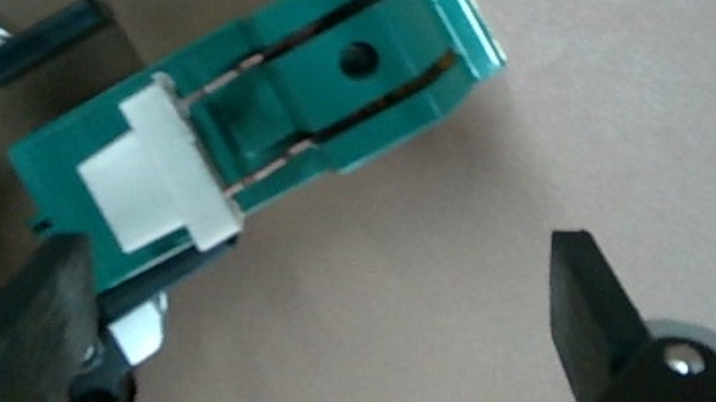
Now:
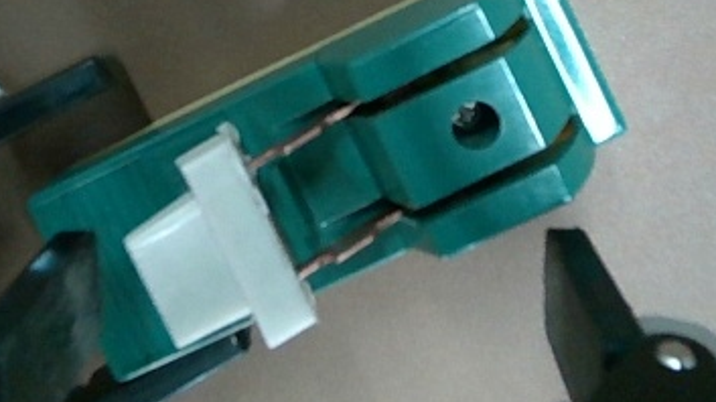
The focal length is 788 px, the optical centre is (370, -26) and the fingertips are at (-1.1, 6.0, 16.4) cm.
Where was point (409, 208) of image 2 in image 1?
[312, 135]
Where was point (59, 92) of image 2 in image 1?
[59, 29]
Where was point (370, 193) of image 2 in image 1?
[286, 127]
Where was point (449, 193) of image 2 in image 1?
[340, 119]
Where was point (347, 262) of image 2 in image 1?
[266, 182]
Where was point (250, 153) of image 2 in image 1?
[182, 95]
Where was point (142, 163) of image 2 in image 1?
[101, 109]
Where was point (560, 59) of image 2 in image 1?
[443, 7]
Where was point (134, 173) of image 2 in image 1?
[94, 118]
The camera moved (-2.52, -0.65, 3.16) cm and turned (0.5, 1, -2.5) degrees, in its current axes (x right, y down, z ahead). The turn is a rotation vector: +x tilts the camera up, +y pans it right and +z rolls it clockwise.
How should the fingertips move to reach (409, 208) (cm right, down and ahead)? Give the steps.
In image 1: (312, 135)
Lens distortion: small
With the camera's turn undone = (312, 135) rotated by (-0.5, -1, 2.5) degrees = (291, 139)
Parallax in x = 291 - 409 = -118 px
Pixels from centre = 291 - 370 = -79 px
Depth = (focal length * move right - pixels from centre * move ahead) / parallax = (788 * (-2.52) - (-79) * 3.16) / (-118) = (-1985.76 - (-249.64)) / (-118) = -1736.12 / (-118) = 14.7 cm
Right of the camera = (x - centre x) * depth / focal length = (409 - 370) * 14.7 / 788 = 0.7 cm
Down from the camera = (y - centre y) * depth / focal length = (208 - (-26)) * 14.7 / 788 = 4.4 cm
Offset = (right, down, depth) - fingertips = (0.7, 4.4, 14.7) - (-1.1, 6.0, 16.4) = (1.8, -1.6, -1.7) cm
Would closing now pinch that exact spot? maybe
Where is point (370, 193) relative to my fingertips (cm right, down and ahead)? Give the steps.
In image 1: (286, 127)
Lens distortion: small
With the camera's turn undone = (286, 127) rotated by (-0.5, -1, 2.5) degrees = (265, 130)
Parallax in x = 265 - 370 = -105 px
Pixels from centre = 265 - 370 = -105 px
Depth = (focal length * move right - pixels from centre * move ahead) / parallax = (788 * (-2.52) - (-105) * 3.16) / (-105) = (-1985.76 - (-331.8)) / (-105) = -1653.96 / (-105) = 15.8 cm
Right of the camera = (x - centre x) * depth / focal length = (370 - 370) * 15.8 / 788 = 0.0 cm
Down from the camera = (y - centre y) * depth / focal length = (193 - (-26)) * 15.8 / 788 = 4.4 cm
Offset = (right, down, depth) - fingertips = (0.0, 4.4, 15.8) - (-1.1, 6.0, 16.4) = (1.1, -1.6, -0.6) cm
Would closing now pinch that exact spot? maybe
